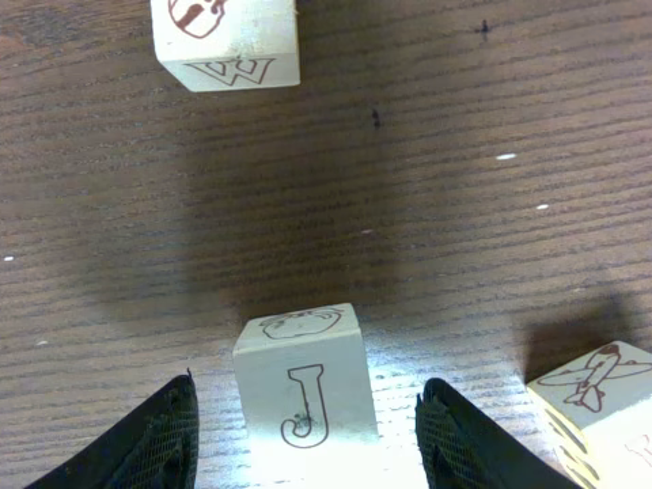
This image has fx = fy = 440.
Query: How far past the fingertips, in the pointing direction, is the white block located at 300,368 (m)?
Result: 0.006
